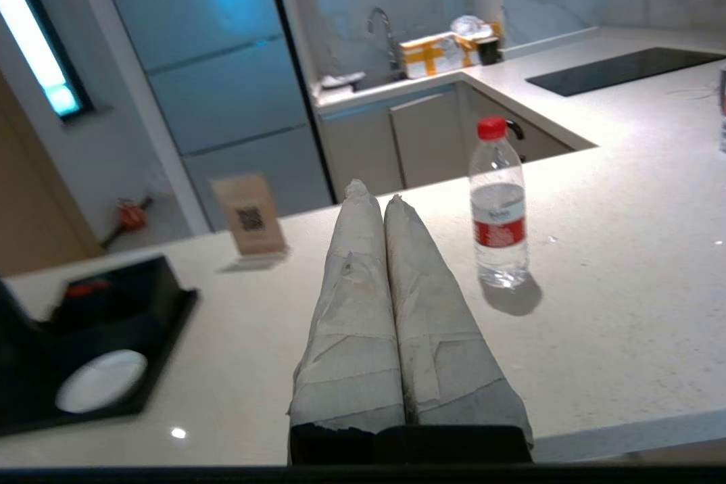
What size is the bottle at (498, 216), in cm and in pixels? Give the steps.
Physical size ≈ 21.5 cm
Edge pixels: (494, 117), (501, 288)
Apparent size = sqrt((501 - 494)^2 + (288 - 117)^2) = 171 px
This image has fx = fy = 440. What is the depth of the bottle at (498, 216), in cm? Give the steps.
Distance = focal length * physical size / apparent size = 440 * 21.5 / 171 = 55.3 cm
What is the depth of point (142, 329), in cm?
60.0
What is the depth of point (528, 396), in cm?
41.5
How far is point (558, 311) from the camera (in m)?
0.499
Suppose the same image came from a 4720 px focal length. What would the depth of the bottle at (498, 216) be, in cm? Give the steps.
Distance = focal length * physical size / apparent size = 4720 * 21.5 / 171 = 593.5 cm
